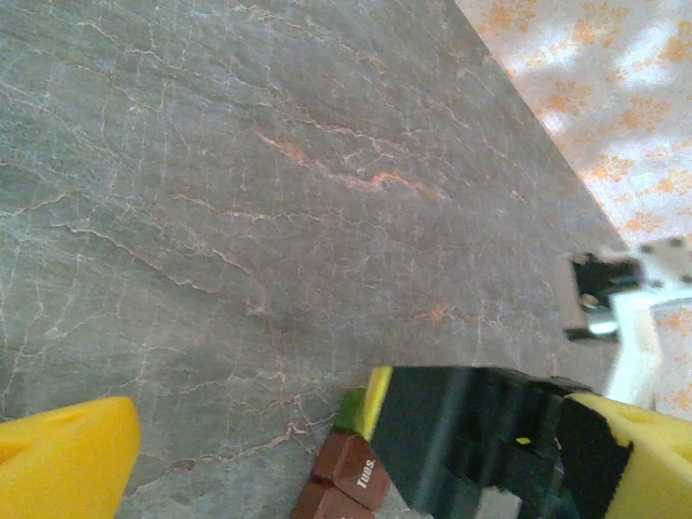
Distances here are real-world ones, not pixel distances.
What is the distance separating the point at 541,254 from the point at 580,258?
13.14 inches

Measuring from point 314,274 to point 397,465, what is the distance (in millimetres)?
123

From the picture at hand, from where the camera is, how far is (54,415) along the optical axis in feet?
0.252

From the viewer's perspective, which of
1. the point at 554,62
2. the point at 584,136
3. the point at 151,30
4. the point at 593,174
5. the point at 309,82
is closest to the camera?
the point at 151,30

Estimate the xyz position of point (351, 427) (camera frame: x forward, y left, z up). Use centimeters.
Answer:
(23.6, -0.6, -9.3)

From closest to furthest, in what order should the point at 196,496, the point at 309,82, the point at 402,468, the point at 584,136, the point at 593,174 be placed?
the point at 402,468, the point at 196,496, the point at 309,82, the point at 584,136, the point at 593,174

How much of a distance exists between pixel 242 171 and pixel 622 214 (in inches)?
26.49

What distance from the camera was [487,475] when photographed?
15.4 centimetres

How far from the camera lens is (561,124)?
1.867 feet

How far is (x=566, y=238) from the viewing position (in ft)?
1.782

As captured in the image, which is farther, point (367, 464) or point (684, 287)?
point (367, 464)

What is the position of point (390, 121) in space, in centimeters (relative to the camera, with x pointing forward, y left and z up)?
(34.0, -4.0, 11.1)

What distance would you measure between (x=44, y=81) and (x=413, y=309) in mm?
253

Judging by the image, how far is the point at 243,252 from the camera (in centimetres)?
23.1

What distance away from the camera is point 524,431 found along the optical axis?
0.157m

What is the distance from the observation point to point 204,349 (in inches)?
8.16

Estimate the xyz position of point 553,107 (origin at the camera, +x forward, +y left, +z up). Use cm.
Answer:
(55.3, -27.8, 20.0)

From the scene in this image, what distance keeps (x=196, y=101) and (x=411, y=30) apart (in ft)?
0.808

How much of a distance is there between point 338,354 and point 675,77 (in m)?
0.515

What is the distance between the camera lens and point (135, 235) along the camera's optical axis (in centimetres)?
19.6

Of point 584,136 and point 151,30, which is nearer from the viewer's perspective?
point 151,30

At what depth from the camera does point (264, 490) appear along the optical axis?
0.214 metres

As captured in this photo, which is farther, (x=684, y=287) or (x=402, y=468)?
(x=402, y=468)
